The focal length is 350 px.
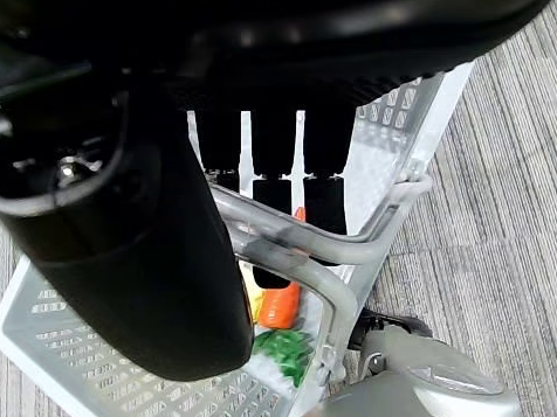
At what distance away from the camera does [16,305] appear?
12.43 inches

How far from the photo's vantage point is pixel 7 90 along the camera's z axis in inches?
1.93

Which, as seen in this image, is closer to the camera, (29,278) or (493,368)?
(29,278)

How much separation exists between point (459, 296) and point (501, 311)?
59 millimetres

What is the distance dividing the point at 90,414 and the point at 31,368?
2.86 inches

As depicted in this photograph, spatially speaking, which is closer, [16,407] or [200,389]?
[200,389]

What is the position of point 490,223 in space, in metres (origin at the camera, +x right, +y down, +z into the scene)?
(0.328, 0.024, 0.583)

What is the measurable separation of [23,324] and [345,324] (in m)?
0.316

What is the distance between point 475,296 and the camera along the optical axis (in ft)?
1.853

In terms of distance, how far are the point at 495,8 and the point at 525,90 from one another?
2.285 feet

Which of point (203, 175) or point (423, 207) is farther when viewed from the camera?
point (423, 207)

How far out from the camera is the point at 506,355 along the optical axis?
0.542 meters

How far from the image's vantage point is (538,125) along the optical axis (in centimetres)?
60.5

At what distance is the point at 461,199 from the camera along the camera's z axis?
59.8cm

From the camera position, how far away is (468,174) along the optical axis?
605 millimetres

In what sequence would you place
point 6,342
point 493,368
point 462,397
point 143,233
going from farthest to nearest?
point 493,368, point 6,342, point 462,397, point 143,233

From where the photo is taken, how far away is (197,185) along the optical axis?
0.064 m

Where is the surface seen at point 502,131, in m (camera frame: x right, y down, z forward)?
(0.360, -0.124, 0.612)

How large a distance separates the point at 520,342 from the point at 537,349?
0.077 ft

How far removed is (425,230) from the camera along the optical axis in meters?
0.595

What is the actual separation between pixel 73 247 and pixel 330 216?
110 mm

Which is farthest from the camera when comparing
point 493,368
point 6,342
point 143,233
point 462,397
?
point 493,368

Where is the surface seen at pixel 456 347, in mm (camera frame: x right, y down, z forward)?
(266, 209, 552)
